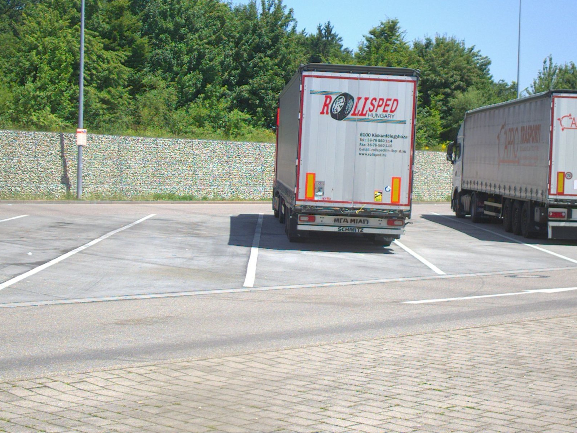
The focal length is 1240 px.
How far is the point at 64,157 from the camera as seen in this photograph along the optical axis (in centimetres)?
4799

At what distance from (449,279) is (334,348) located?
11.2 metres

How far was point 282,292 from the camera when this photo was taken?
1820 centimetres

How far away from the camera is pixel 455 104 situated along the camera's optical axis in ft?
230

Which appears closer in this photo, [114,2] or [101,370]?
[101,370]

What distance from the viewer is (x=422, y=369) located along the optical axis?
9626 millimetres

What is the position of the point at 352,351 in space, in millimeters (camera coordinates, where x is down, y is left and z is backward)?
(1117, -531, -10279)

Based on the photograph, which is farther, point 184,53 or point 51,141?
point 184,53

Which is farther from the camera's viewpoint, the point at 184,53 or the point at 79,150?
the point at 184,53

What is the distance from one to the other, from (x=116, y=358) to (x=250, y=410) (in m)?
3.14

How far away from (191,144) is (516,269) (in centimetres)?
3004

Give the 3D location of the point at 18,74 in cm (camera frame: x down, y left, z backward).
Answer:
(-591, 1135, -5191)

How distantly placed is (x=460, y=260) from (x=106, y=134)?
26.4m

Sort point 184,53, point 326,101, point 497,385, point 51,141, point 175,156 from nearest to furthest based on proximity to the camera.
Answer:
1. point 497,385
2. point 326,101
3. point 51,141
4. point 175,156
5. point 184,53

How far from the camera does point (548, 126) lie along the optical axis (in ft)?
110

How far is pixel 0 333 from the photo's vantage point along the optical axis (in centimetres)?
1236

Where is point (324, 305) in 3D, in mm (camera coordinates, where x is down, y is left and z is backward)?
(1133, -462, -15912)

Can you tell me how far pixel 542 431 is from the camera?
7491 millimetres

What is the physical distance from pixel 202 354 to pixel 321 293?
687 cm

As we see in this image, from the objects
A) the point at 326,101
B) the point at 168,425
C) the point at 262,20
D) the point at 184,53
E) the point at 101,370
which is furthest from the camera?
the point at 262,20

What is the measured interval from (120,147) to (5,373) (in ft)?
134

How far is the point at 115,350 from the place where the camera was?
11.1 metres

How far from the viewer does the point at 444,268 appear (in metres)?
23.7
